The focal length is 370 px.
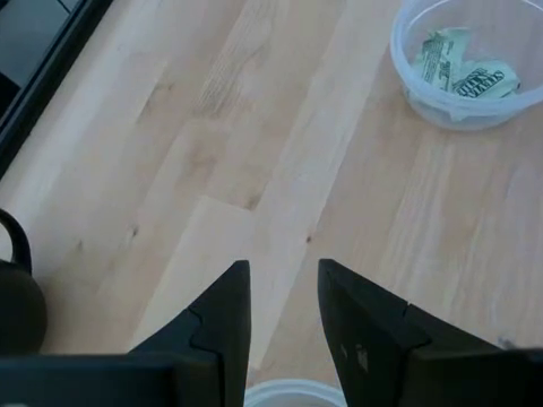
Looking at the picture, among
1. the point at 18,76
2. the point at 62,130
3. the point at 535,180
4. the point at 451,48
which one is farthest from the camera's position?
the point at 18,76

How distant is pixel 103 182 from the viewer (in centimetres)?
30.9

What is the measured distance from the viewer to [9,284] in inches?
9.38

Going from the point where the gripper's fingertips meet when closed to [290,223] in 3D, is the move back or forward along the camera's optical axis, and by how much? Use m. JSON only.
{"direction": "forward", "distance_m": 0.153}

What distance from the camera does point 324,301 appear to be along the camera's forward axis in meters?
0.098

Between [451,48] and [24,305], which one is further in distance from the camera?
[451,48]

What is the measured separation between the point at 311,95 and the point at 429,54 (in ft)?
0.288

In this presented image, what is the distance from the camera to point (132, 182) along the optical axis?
0.303 metres

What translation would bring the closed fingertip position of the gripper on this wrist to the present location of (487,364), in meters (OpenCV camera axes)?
(0.022, -0.002, -0.067)

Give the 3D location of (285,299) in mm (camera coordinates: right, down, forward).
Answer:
(9, 64, 244)

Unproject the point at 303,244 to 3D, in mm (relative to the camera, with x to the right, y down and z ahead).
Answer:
(22, 29, 256)

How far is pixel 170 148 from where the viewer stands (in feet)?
1.009

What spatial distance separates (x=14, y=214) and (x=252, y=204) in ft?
0.738

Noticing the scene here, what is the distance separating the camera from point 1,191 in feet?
1.081

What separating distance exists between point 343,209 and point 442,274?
7.3 centimetres

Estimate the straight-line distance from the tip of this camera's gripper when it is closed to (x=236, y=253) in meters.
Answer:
0.156

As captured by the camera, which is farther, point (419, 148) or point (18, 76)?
point (18, 76)

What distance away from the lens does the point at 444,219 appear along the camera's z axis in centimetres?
24.4

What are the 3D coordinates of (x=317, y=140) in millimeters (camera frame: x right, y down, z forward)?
(34, -48, 282)

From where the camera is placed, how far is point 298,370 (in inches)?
8.95

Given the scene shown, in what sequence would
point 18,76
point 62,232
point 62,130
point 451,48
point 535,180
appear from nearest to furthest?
1. point 535,180
2. point 451,48
3. point 62,232
4. point 62,130
5. point 18,76

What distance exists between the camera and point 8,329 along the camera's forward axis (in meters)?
0.226

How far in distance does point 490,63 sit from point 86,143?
1.089 ft

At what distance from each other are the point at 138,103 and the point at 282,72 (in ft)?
0.444

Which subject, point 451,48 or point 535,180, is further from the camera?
point 451,48

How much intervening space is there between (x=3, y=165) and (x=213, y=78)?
0.722ft

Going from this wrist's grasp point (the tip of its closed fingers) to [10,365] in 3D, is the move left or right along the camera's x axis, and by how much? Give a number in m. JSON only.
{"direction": "left", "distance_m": 0.028}
